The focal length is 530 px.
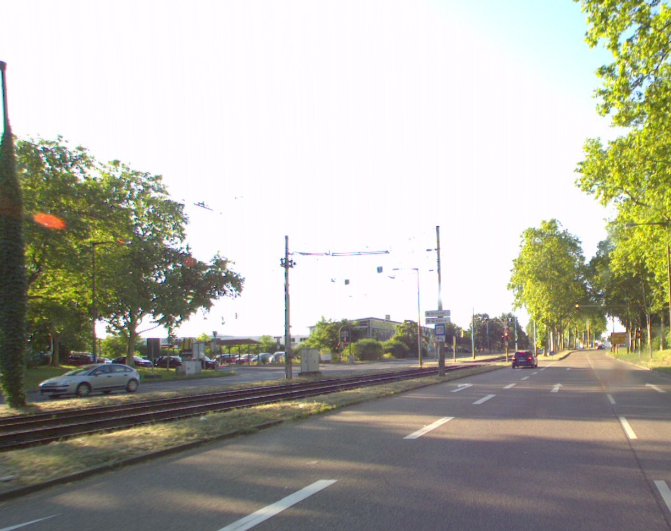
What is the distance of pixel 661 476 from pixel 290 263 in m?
28.3

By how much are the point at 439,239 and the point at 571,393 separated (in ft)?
45.7

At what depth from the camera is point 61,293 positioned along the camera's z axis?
140 ft

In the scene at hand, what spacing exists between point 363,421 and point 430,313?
1748cm

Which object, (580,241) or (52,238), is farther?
(580,241)

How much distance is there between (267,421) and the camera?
1145 cm

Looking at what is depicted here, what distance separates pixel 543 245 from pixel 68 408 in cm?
6505

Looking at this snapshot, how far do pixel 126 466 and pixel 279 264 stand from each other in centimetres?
2442

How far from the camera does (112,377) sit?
94.2 feet

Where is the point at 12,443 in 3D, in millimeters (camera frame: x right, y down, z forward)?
(-5202, 3032, 10440)

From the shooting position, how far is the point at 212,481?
6618mm

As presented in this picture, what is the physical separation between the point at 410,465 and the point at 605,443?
3216mm

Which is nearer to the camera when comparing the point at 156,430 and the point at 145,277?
the point at 156,430

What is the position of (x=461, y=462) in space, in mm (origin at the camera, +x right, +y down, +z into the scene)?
(1633, 2532, 6615)

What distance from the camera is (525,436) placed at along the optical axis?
835 cm

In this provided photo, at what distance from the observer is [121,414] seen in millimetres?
16589

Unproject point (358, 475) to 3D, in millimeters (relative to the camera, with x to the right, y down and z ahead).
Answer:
(276, 2502, 6387)

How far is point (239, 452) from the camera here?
854cm

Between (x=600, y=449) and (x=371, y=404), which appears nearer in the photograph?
(x=600, y=449)

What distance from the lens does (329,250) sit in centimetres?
3163

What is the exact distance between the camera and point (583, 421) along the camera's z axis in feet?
32.3

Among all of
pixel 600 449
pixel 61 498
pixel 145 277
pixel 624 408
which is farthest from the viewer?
pixel 145 277

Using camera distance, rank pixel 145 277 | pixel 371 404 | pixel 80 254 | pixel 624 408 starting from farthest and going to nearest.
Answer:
pixel 145 277
pixel 80 254
pixel 371 404
pixel 624 408
